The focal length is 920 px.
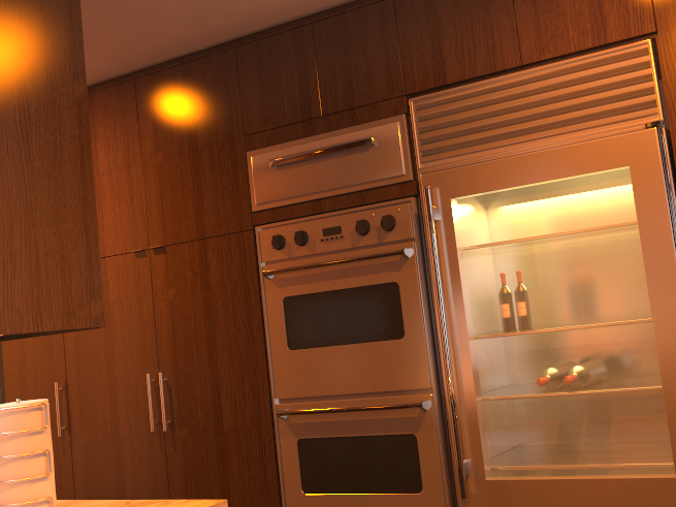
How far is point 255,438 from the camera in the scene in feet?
12.6

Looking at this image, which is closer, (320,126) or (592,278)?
(592,278)

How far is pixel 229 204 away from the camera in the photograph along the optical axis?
392 centimetres

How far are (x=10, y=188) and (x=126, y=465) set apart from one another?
87.1 inches

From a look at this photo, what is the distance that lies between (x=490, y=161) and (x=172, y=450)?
192 cm

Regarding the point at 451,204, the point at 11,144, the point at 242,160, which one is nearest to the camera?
the point at 11,144

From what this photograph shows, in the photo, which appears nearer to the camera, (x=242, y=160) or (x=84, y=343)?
(x=242, y=160)

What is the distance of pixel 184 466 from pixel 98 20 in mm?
1909

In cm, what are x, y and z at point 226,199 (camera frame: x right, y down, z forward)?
(-48, -23, 393)

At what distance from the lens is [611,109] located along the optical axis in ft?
10.0

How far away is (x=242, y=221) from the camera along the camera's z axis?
12.7ft

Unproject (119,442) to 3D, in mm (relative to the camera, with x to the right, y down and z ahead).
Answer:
(-995, 858, 4242)

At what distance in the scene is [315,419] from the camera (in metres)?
3.66

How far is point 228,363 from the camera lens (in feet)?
12.8

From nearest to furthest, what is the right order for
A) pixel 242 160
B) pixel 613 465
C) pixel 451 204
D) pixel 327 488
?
pixel 613 465 → pixel 451 204 → pixel 327 488 → pixel 242 160

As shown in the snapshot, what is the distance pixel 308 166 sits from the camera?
3684mm

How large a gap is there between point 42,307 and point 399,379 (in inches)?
59.7

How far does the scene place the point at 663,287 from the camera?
2.93 meters

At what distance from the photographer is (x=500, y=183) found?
3233 mm

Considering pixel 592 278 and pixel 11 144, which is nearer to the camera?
pixel 11 144

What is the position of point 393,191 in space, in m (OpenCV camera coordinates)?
(0.21, -0.24, 3.49)

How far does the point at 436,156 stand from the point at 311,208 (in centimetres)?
59

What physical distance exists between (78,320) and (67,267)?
142 mm
